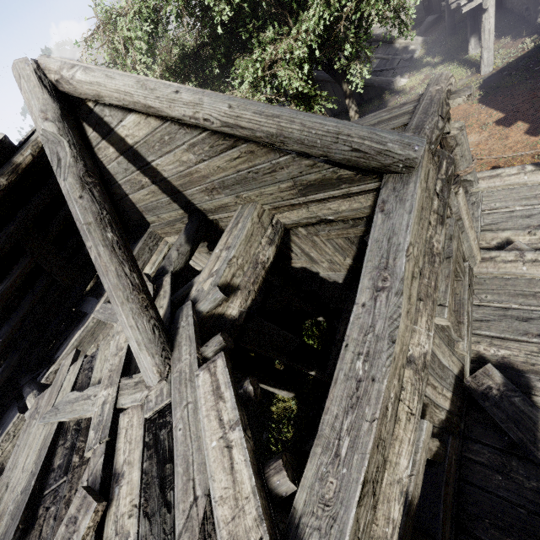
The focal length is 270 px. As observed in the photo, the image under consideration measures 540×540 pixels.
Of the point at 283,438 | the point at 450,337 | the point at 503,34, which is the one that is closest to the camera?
the point at 450,337

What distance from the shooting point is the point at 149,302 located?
3.35 metres

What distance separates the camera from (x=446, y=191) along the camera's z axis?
122 inches

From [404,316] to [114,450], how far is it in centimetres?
323

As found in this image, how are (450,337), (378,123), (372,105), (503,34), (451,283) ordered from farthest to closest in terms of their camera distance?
1. (372,105)
2. (503,34)
3. (378,123)
4. (450,337)
5. (451,283)

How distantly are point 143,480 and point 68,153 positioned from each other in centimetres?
384

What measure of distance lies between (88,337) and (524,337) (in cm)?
818

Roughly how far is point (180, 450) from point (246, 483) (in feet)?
2.70

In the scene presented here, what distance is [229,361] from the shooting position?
2.66 m

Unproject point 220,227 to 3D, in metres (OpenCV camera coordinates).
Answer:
(-1.08, -0.93, 5.91)

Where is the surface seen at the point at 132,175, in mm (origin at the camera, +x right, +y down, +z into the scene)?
(-2790, -1920, 5461)

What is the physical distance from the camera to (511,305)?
4.32 meters

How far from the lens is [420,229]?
8.86ft

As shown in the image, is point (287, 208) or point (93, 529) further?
point (287, 208)

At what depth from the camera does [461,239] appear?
4.10 metres

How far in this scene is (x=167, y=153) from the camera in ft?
14.5

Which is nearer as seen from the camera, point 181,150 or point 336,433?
point 336,433

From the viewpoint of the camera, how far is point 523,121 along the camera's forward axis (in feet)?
30.2

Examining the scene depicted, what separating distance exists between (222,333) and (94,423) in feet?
5.98

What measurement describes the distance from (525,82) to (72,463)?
16.8 meters

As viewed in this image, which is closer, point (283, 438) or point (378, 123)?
point (378, 123)

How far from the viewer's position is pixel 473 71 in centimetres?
1245

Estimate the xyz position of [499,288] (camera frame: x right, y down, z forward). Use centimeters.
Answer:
(383, 32, 451)
